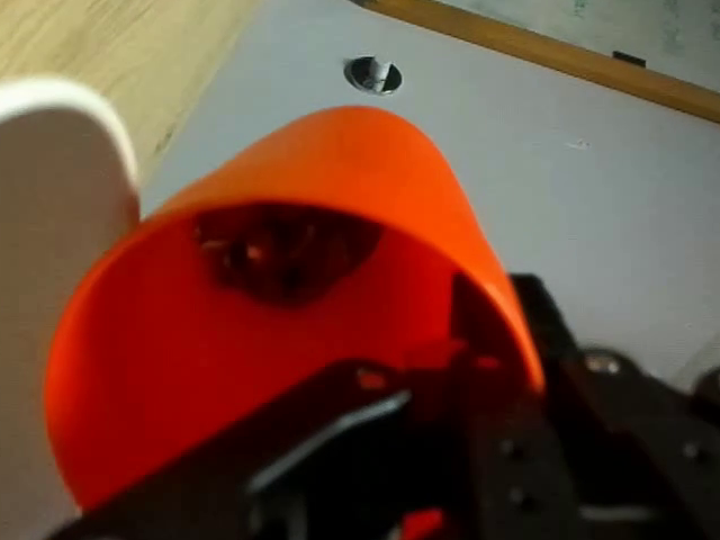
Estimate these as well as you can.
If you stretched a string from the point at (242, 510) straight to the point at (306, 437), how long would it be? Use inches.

Somewhere around 0.6 inches.

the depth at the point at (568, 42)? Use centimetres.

Roughly 127.6 centimetres from the viewpoint.

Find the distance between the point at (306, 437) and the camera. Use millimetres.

Roughly 107 millimetres from the viewpoint.

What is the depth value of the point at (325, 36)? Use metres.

Roughly 1.176 metres.

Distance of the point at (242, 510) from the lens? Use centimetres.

Approximately 9.3 centimetres.

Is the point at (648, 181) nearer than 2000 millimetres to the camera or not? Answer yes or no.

Yes.

